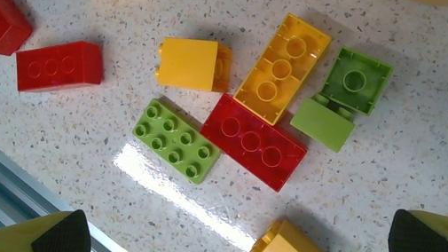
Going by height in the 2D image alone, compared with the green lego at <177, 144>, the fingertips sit lower.
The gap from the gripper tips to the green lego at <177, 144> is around 0.157 metres.
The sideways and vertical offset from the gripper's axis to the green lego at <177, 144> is 0.041 metres left and 0.064 metres down.
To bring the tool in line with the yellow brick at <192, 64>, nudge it left.
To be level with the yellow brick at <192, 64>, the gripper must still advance 0.140 metres.
